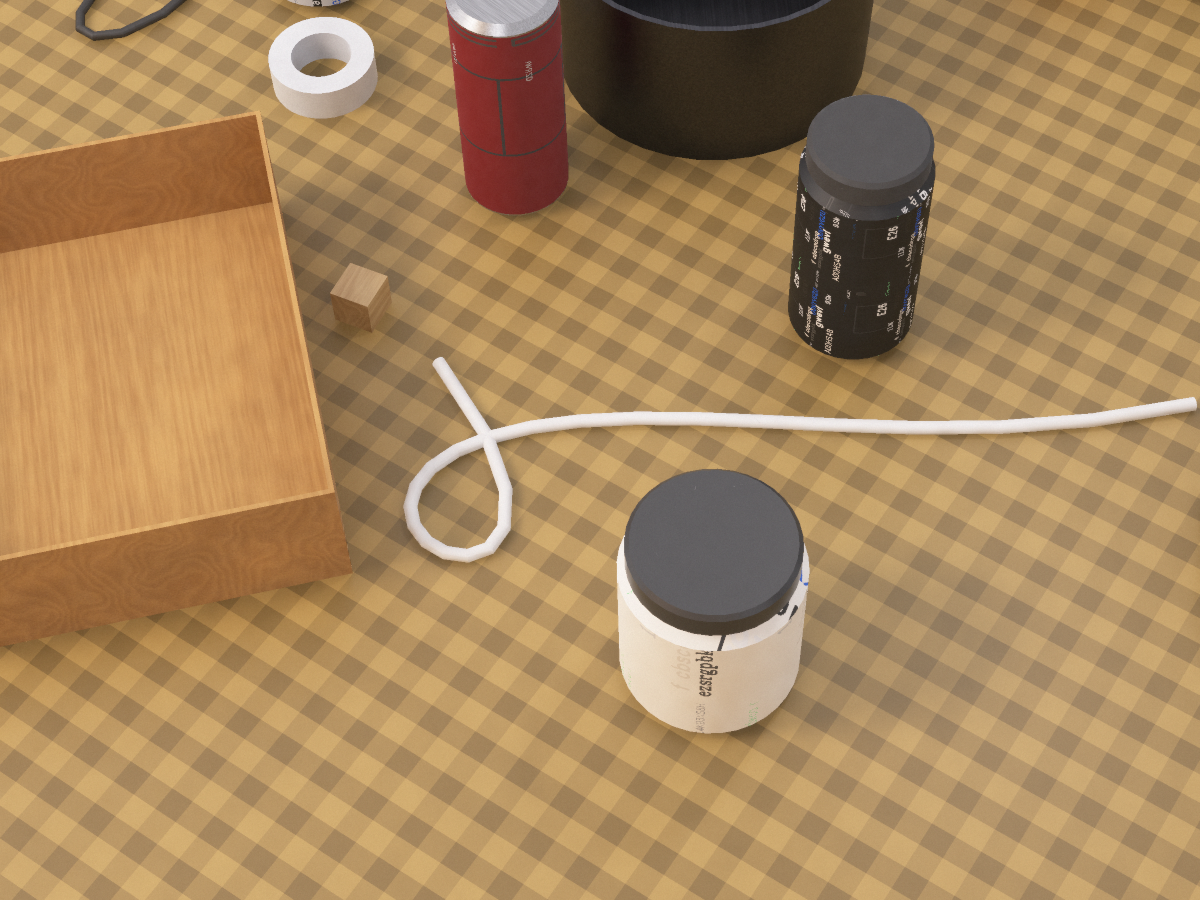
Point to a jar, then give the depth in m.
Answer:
(711, 600), 0.863 m

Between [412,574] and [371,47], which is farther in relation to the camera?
[371,47]

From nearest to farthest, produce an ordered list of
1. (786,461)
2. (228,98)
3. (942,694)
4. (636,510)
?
(636,510) → (942,694) → (786,461) → (228,98)

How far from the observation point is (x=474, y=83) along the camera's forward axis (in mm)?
1027

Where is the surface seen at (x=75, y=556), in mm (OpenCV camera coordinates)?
(-224, 45, 927)

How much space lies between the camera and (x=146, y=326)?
3.500ft

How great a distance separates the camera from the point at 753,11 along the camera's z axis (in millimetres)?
1177

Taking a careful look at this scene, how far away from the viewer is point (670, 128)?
1.11 m

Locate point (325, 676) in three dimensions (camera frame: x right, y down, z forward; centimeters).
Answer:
(-12.1, 10.0, 95.9)

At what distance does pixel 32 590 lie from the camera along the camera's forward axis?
0.94 metres

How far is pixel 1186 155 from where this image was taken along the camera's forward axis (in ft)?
3.67

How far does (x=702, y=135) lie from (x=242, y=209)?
0.24 metres

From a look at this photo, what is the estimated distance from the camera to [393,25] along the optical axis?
1.18 meters

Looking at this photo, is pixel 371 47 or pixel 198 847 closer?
pixel 198 847

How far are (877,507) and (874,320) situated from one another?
3.49 inches

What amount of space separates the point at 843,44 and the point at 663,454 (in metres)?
0.24

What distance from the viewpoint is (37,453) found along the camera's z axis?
102.6 cm

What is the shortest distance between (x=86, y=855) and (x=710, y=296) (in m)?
0.40
